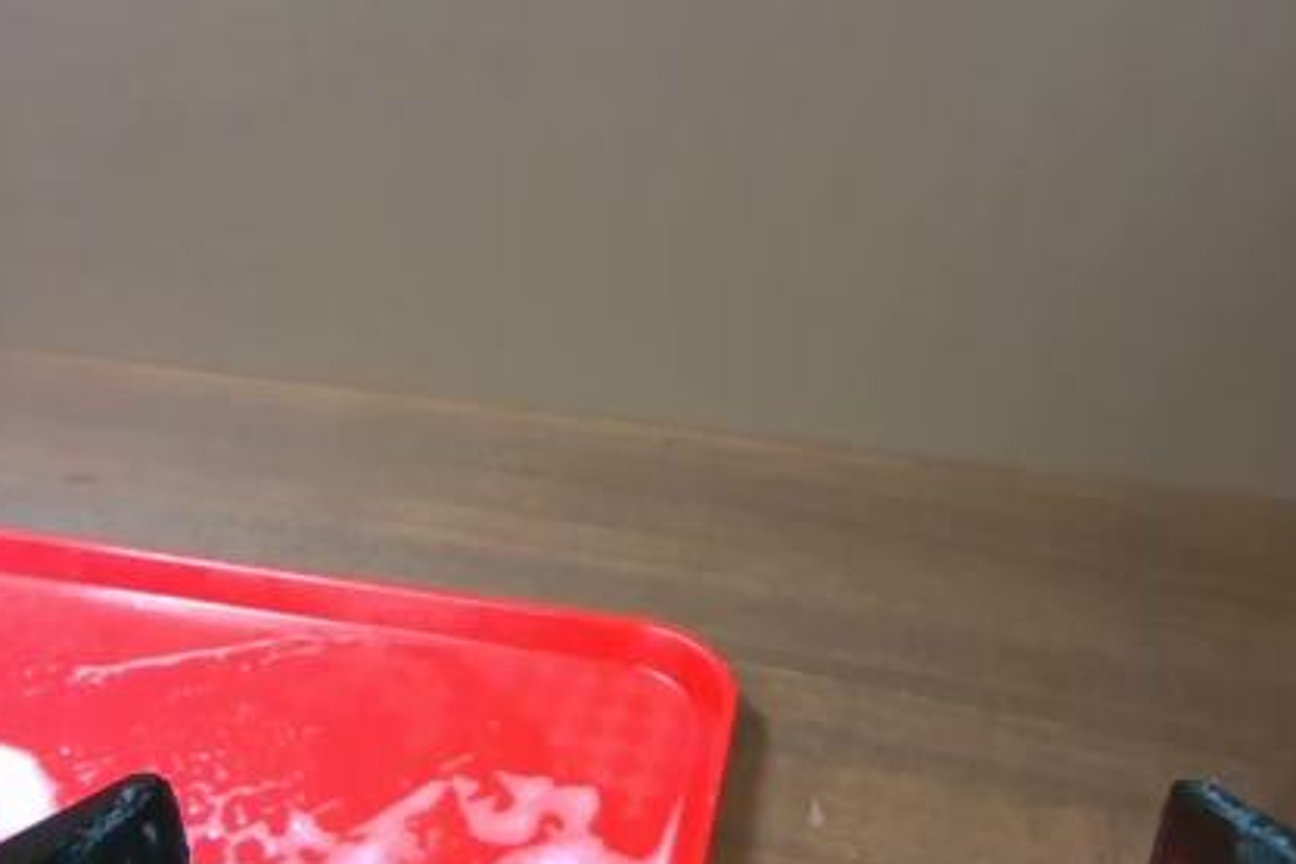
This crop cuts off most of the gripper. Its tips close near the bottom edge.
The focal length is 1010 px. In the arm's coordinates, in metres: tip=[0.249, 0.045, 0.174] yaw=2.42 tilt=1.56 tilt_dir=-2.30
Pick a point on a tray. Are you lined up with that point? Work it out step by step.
Tray: at (439, 756)
Going straight down, the gripper lands: below the image
Error right in the image: about -0.078 m
Error up in the image: about 0.214 m
Image right, in the arm's axes = (cos(yaw), sin(yaw)) = (cos(2.42), sin(2.42)) = (-0.751, 0.661)
Image up, in the arm's axes = (-sin(yaw), cos(yaw)) = (-0.661, -0.751)
Move = error right * image right + error up * image up = -0.078 * (-0.751, 0.661) + 0.214 * (-0.661, -0.751) = (-0.083, -0.212) m
New position = tip + move = (0.249, 0.045) + (-0.083, -0.212) = (0.166, -0.167) m
Distance to move = sqrt((-0.083)^2 + (-0.212)^2) = 0.228 m
Lined up (within 0.02 m)? 0.228 >= 0.02, so no
